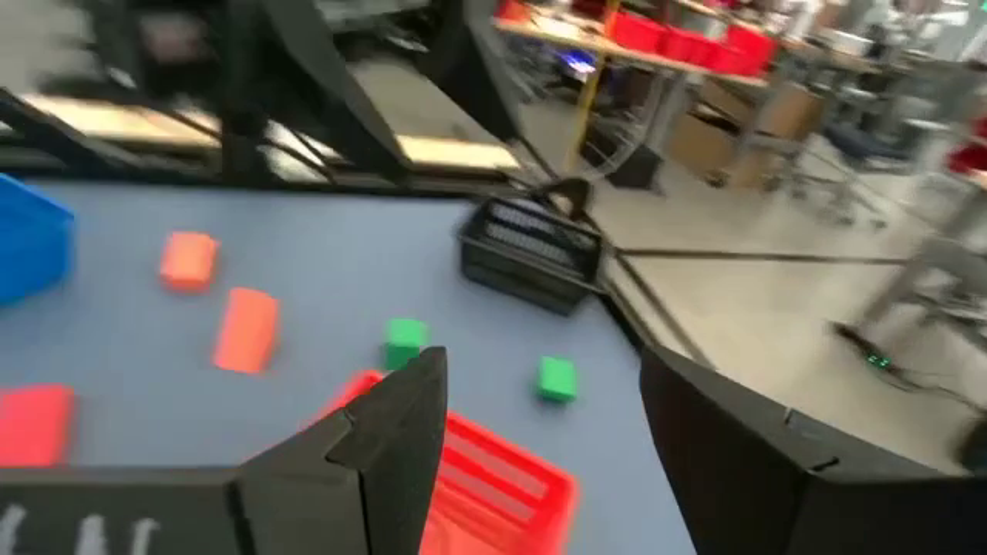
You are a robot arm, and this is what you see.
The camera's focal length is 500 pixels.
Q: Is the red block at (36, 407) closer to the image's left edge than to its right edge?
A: Yes
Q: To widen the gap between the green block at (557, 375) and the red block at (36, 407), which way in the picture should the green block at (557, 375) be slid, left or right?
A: Right
